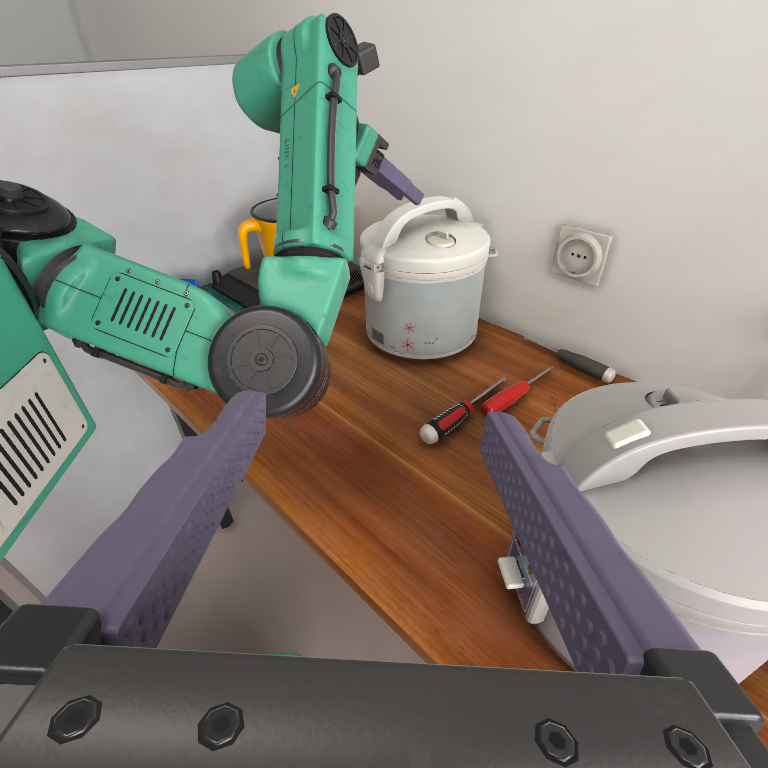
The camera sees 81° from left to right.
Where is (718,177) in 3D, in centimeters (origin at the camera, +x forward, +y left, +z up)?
(57.0, -42.6, 26.3)

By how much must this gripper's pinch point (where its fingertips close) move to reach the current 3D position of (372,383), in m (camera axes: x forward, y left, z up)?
(0.600, 0.017, 0.015)

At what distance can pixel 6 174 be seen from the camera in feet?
2.403

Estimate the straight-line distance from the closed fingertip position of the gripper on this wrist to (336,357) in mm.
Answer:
673

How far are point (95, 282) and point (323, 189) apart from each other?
197mm

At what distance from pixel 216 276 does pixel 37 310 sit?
73.0 centimetres

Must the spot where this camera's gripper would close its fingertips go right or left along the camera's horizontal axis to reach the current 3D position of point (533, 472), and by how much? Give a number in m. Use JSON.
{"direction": "right", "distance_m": 0.045}

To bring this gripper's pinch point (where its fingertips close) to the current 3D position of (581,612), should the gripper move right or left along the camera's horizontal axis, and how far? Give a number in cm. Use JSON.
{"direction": "right", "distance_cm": 4.2}

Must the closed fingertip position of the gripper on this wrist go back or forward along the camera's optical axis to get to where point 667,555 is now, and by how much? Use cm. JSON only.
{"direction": "forward", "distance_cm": 12.2}

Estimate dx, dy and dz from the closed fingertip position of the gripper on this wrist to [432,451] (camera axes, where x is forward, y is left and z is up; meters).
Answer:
(0.472, -0.072, -0.082)

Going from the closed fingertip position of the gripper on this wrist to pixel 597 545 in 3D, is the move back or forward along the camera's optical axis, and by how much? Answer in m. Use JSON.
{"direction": "back", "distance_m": 0.069}

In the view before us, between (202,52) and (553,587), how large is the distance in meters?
1.549

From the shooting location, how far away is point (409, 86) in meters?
0.819

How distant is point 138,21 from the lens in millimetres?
1367

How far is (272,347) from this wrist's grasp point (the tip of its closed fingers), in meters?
0.198

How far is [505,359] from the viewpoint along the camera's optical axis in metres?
0.816

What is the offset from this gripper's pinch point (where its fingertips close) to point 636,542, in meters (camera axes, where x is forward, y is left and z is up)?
(0.130, -0.171, -0.091)

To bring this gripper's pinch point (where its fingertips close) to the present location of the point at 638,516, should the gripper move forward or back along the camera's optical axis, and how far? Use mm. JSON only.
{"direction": "forward", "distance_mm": 141}

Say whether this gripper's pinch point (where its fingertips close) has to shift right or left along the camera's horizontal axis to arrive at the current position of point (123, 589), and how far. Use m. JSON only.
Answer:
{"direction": "left", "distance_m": 0.041}

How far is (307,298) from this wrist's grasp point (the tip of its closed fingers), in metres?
0.220
